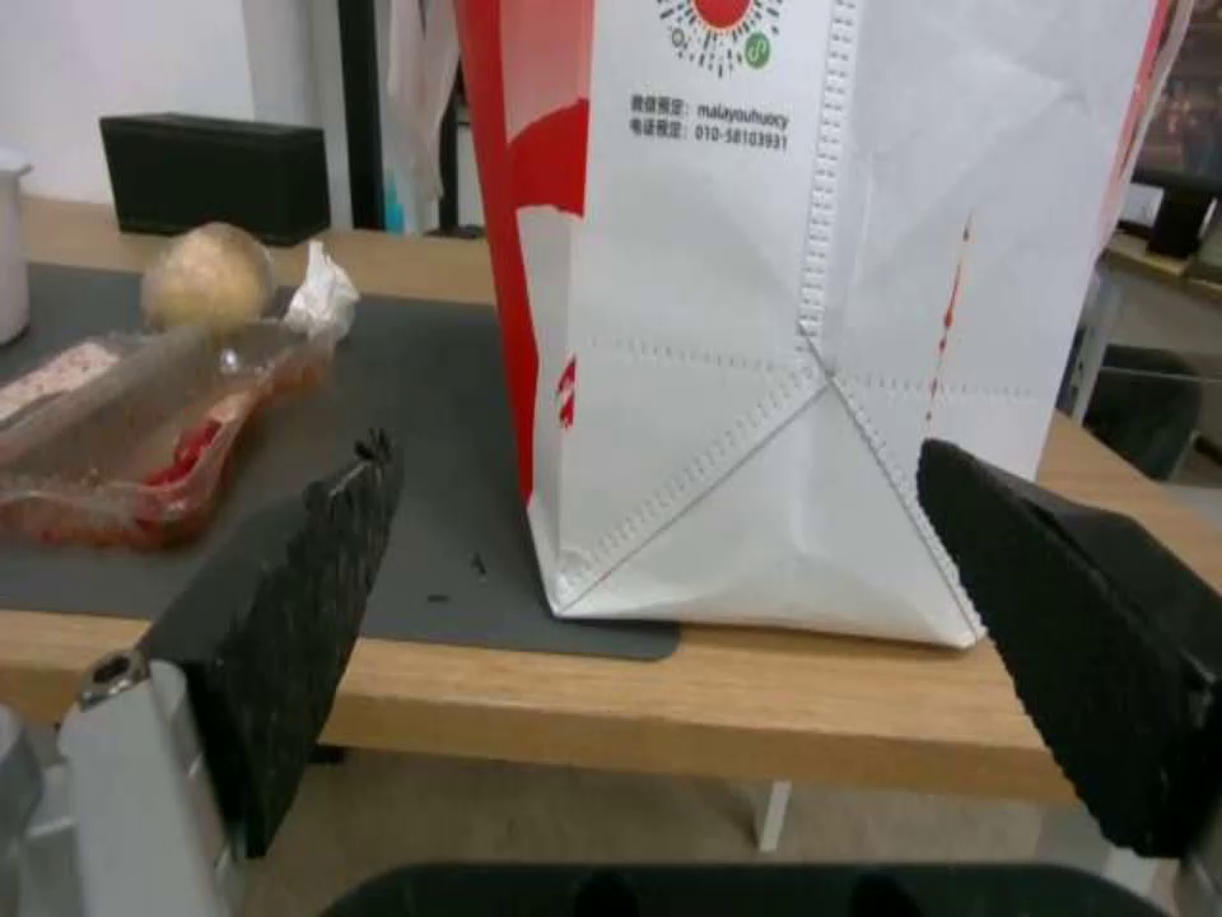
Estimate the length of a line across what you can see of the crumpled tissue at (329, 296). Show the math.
Real size ≈ 4.6 cm
Edges: (299, 286), (355, 306)
Apparent size = √((355 − 299)² + (306 − 286)²) = 59 px
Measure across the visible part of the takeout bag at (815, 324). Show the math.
Real size ≈ 24.1 cm
Edges: (502, 324), (1074, 324)
Apparent size = 1074 − 502 = 572 px
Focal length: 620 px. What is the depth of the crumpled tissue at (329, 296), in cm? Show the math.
Distance from the camera = focal length × real size / apparent size = 620 × 4.6 / 59 = 48.3 cm
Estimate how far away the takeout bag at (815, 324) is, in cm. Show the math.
Distance from the camera = focal length × real size / apparent size = 620 × 24.1 / 572 = 26.1 cm
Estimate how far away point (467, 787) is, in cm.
114.8
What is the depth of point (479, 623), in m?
0.285
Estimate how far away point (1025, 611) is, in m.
0.093
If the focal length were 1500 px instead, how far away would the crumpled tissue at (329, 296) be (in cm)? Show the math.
Distance from the camera = focal length × real size / apparent size = 1500 × 4.6 / 59 = 116.9 cm
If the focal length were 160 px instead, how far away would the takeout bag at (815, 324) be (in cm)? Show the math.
Distance from the camera = focal length × real size / apparent size = 160 × 24.1 / 572 = 6.7 cm
